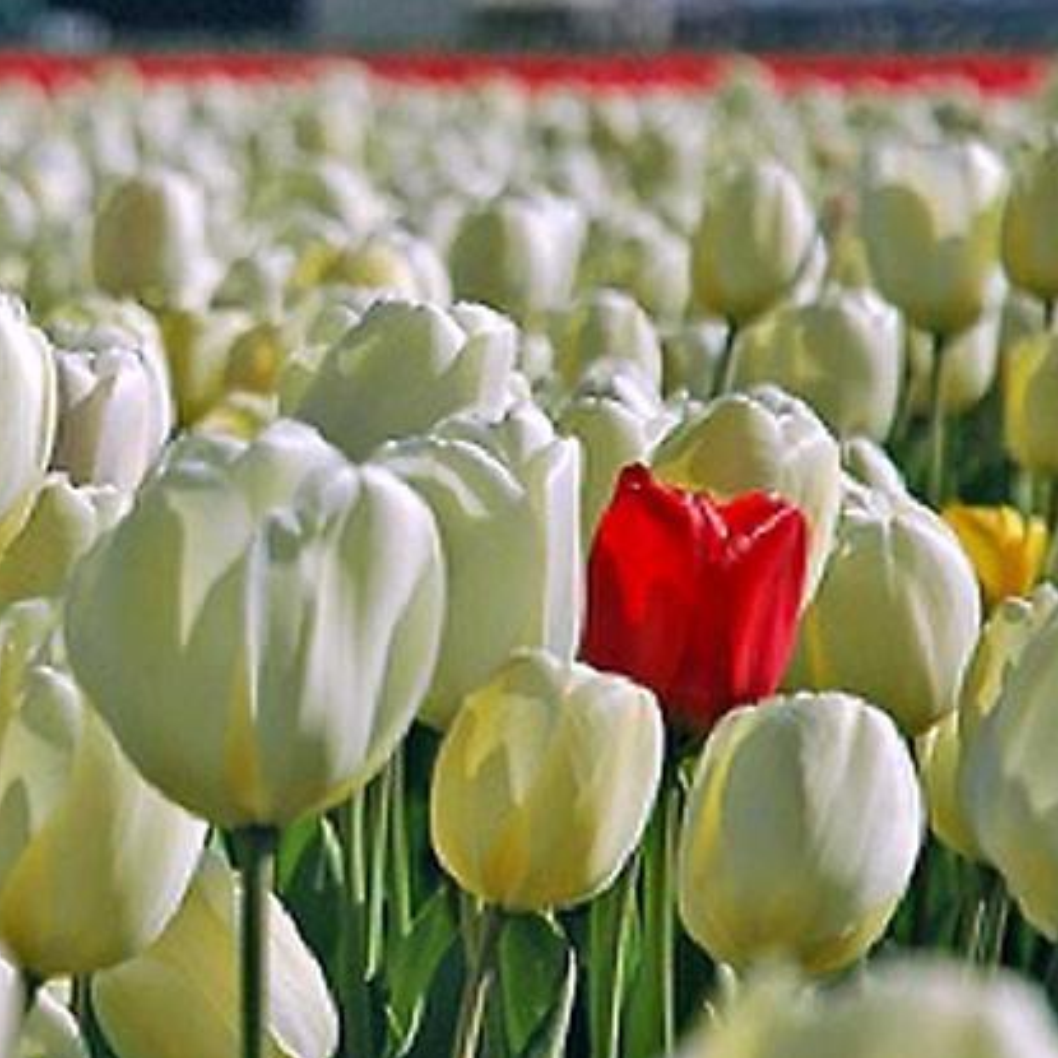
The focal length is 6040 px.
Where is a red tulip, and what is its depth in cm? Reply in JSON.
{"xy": [694, 595], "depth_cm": 131.3}
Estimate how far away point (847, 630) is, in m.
1.321
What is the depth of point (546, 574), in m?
1.305
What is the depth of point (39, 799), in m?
1.297
